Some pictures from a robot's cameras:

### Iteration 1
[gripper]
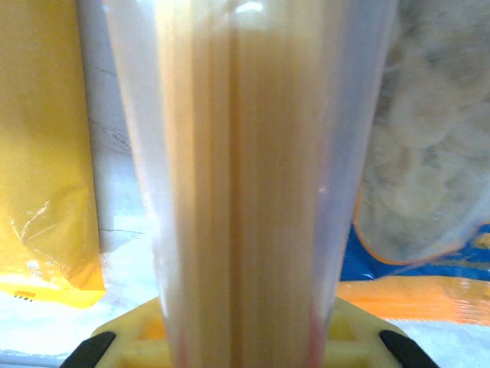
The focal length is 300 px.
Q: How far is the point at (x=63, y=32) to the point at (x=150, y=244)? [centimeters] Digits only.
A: 10.8
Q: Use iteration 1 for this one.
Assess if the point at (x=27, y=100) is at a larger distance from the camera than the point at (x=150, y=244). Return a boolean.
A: False

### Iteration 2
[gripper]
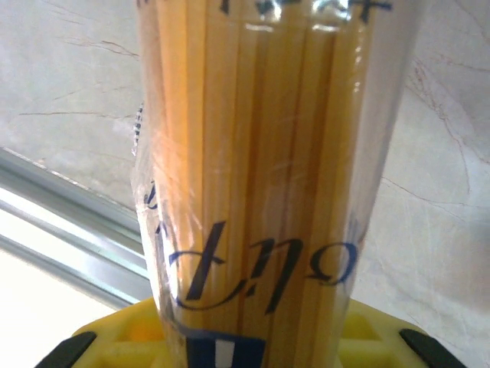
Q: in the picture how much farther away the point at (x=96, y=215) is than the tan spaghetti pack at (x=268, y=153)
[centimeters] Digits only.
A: 15.7
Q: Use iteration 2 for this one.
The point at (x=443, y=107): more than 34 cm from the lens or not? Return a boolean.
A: False
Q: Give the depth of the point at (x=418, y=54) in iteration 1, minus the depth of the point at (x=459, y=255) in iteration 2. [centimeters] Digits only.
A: -7.1

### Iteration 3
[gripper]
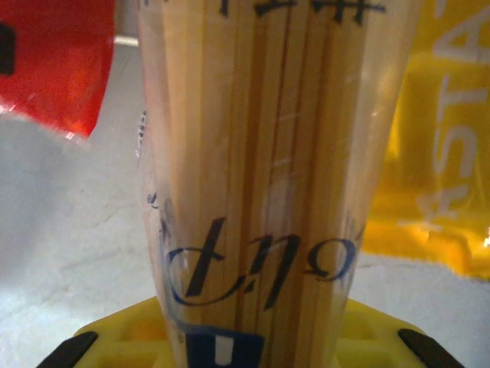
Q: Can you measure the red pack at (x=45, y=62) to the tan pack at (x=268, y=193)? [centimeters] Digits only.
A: 12.0
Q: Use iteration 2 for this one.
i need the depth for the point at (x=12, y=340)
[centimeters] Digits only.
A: 26.6
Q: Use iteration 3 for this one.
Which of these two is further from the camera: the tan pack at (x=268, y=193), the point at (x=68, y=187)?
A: point at (x=68, y=187)
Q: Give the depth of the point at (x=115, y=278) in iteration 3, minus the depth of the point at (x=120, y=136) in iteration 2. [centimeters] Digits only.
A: 6.4
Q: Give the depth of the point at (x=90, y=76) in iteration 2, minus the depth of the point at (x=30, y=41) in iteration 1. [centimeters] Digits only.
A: 5.0
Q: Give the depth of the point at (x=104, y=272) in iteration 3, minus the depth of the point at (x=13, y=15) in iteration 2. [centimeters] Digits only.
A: 7.9
